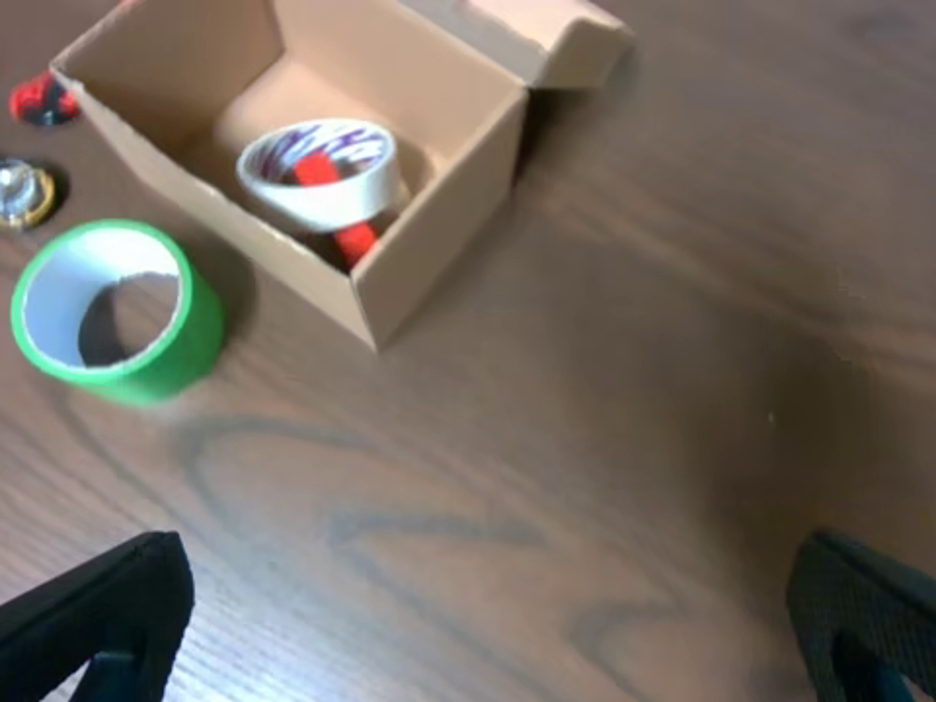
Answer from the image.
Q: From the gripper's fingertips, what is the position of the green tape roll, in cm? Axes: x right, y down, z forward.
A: -20.5, -8.9, 25.1
